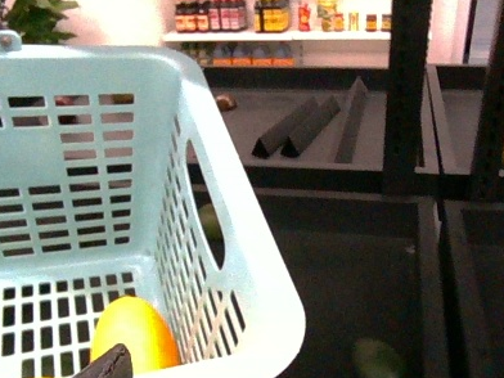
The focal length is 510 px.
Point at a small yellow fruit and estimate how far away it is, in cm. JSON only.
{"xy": [133, 323], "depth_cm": 34.9}
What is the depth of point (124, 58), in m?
0.370
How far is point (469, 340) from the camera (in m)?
0.622
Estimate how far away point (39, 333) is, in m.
0.413
